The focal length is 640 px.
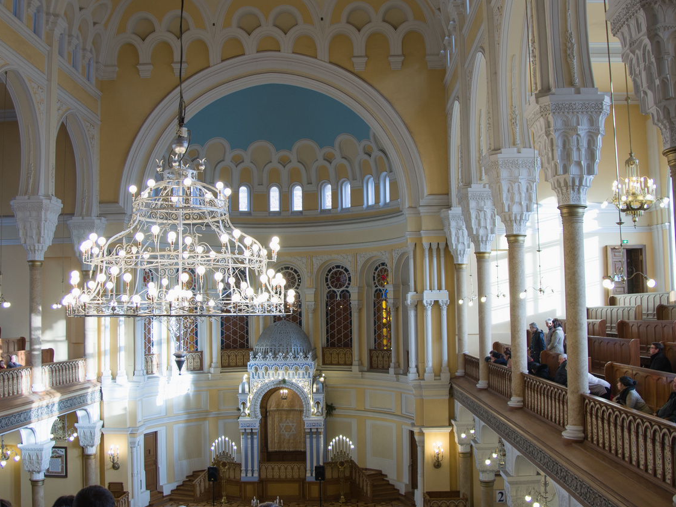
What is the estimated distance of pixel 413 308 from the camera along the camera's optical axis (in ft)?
53.0

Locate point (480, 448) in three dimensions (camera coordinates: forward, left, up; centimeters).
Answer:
(1247, -277, -378)

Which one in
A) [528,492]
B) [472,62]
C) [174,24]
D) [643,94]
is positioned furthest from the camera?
[174,24]

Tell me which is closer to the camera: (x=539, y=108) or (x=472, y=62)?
(x=539, y=108)

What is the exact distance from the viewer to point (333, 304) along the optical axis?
20.4 metres

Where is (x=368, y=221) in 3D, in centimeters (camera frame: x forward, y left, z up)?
(1957, -91, 98)

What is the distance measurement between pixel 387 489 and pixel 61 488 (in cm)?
865

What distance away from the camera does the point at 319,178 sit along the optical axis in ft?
68.0

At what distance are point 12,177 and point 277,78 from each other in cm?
842

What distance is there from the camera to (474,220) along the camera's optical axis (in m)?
12.7

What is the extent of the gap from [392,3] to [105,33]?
24.4 feet

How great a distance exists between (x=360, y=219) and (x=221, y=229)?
12.0m

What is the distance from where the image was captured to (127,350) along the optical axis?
1643cm

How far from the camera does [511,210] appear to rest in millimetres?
9912

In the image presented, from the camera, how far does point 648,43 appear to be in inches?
179

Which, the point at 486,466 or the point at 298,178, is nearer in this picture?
the point at 486,466

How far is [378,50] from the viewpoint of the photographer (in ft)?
54.4

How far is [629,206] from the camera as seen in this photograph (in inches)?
459

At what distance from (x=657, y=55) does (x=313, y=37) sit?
13.0m

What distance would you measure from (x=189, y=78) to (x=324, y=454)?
36.3ft

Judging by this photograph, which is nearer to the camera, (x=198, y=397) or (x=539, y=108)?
(x=539, y=108)

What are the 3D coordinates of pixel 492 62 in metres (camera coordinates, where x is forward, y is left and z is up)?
(9.83, -2.36, 2.92)

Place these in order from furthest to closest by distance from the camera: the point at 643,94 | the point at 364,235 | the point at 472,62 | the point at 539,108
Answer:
the point at 364,235, the point at 472,62, the point at 539,108, the point at 643,94
